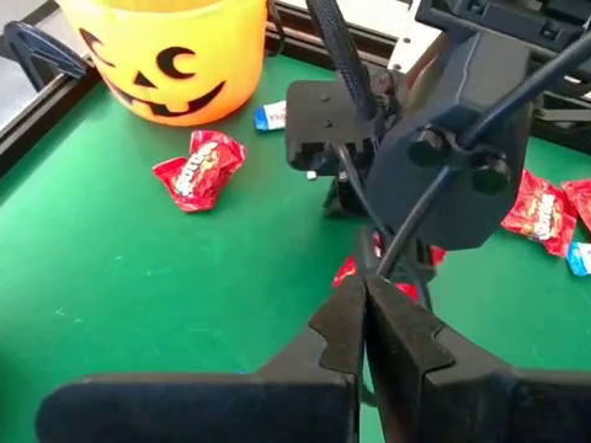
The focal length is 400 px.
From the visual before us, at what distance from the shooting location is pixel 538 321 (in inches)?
12.38

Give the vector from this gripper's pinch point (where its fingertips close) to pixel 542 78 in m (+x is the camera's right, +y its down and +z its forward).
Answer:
(0.061, -0.067, 0.016)

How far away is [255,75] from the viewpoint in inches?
15.52

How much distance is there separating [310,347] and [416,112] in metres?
0.12

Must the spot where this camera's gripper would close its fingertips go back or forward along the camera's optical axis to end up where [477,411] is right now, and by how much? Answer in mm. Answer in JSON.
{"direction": "back", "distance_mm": 67}

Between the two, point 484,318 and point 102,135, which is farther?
point 102,135

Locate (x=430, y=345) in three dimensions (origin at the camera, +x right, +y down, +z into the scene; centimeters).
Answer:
(2.2, 2.1, 6.4)

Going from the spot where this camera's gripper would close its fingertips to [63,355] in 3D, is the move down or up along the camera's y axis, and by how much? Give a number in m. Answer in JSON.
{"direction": "down", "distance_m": 0.075}

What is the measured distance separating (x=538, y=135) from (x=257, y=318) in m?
0.36

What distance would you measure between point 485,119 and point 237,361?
0.24m

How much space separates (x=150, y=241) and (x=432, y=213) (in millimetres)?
253

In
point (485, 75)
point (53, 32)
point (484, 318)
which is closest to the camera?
point (485, 75)

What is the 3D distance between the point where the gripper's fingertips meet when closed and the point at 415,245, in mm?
149

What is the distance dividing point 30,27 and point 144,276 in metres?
0.28

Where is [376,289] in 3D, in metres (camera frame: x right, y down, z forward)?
(0.019, 0.016, 0.092)

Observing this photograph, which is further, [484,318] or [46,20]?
[46,20]

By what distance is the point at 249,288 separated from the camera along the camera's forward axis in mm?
325

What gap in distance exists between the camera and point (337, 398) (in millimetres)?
35

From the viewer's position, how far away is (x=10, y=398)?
0.28 meters

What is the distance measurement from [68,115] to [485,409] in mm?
462

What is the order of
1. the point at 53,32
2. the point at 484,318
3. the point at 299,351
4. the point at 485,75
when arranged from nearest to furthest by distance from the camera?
the point at 299,351 → the point at 485,75 → the point at 484,318 → the point at 53,32

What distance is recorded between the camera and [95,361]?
0.29m

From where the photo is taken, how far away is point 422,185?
16.0 centimetres

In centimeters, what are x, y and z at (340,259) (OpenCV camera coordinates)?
(3.9, 3.2, 34.0)

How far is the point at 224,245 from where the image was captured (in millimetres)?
344

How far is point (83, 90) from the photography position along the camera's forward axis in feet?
1.39
